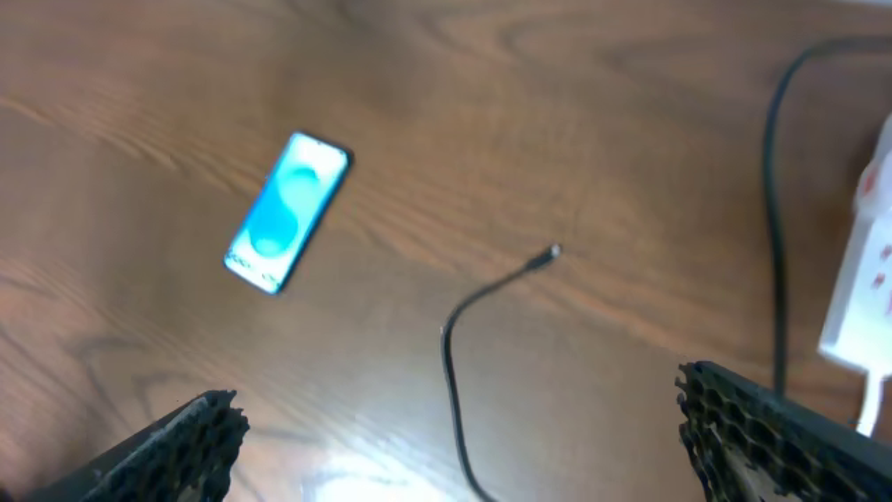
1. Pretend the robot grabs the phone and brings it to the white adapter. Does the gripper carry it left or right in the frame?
right
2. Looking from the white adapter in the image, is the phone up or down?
up
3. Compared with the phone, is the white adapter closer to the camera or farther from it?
closer
